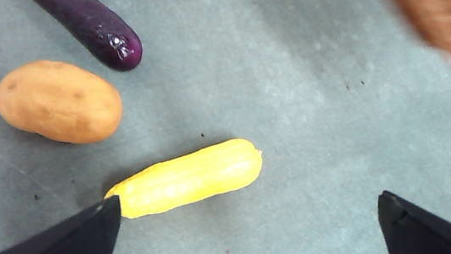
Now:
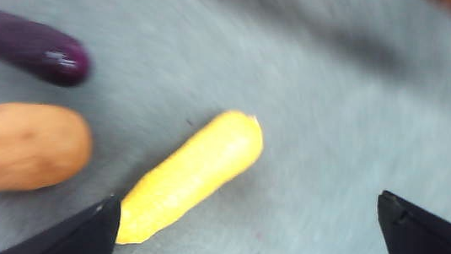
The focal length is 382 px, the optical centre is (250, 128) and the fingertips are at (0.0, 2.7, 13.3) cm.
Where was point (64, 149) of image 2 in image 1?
[102, 118]
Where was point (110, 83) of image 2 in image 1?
[149, 80]
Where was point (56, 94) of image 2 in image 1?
[102, 72]
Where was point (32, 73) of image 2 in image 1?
[89, 48]
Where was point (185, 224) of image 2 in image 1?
[169, 218]
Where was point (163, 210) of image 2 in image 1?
[161, 196]
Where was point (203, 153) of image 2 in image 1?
[210, 163]
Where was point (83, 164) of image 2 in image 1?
[106, 136]
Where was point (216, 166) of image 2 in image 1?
[216, 178]
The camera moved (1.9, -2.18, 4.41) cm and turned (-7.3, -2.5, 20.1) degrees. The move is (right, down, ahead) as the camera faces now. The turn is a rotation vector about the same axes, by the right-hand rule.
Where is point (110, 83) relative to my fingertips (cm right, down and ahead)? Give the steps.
Match in image 1: (149, 80)
Lens distortion: small
With the camera's turn undone = (149, 80) rotated by (7.3, 2.5, -20.1) degrees = (146, 67)
Disparity in x = 146 - 110 = 36 px
Pixels from centre = 146 - 250 = -104 px
Depth = (focal length * move right - pixels from centre * move ahead) / disparity = (382 * 1.9 - (-104) * 4.41) / 36 = (725.8 - (-458.64)) / 36 = 1184.44 / 36 = 32.9 cm
Right of the camera = (x - centre x) * depth / focal length = (110 - 250) * 32.9 / 382 = -12.1 cm
Down from the camera = (y - centre y) * depth / focal length = (83 - 128) * 32.9 / 382 = -3.9 cm
Offset = (right, down, depth) - fingertips = (-12.1, -3.9, 32.9) - (0.0, 2.7, 13.3) = (-12.1, -6.6, 19.6) cm
If I closed now, would that point be between the fingertips? no
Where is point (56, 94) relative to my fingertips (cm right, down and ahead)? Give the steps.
Match in image 1: (102, 72)
Lens distortion: small
With the camera's turn undone = (102, 72) rotated by (7.3, 2.5, -20.1) degrees = (99, 76)
Disparity in x = 99 - 56 = 43 px
Pixels from centre = 99 - 250 = -151 px
Depth = (focal length * move right - pixels from centre * move ahead) / disparity = (382 * 1.9 - (-151) * 4.41) / 43 = (725.8 - (-665.91)) / 43 = 1391.71 / 43 = 32.4 cm
Right of the camera = (x - centre x) * depth / focal length = (56 - 250) * 32.4 / 382 = -16.5 cm
Down from the camera = (y - centre y) * depth / focal length = (94 - 128) * 32.4 / 382 = -2.9 cm
Offset = (right, down, depth) - fingertips = (-16.5, -2.9, 32.4) - (0.0, 2.7, 13.3) = (-16.5, -5.6, 19.1) cm
If I closed now, would that point be between the fingertips? no
